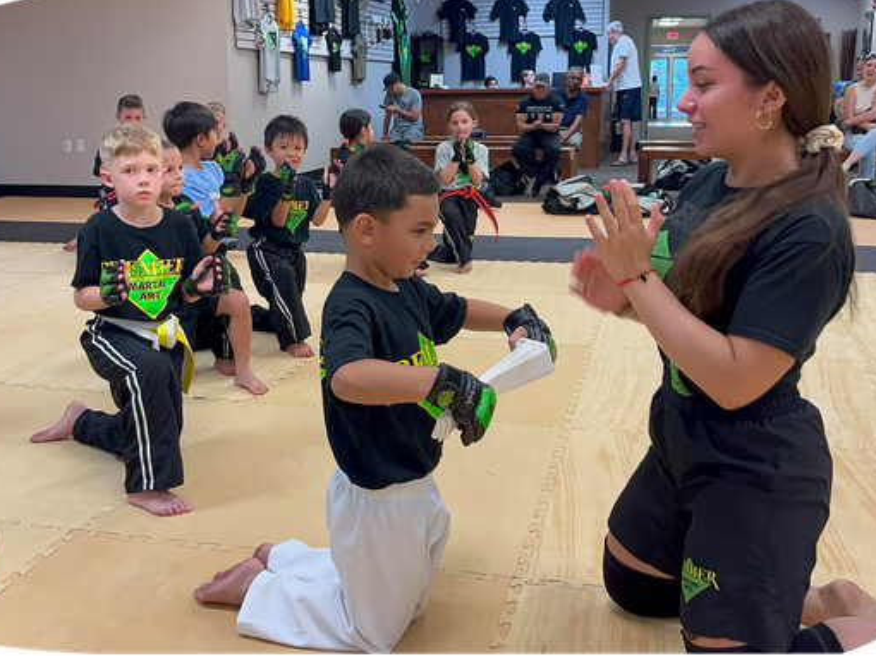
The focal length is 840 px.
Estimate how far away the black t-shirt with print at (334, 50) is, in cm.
574.4
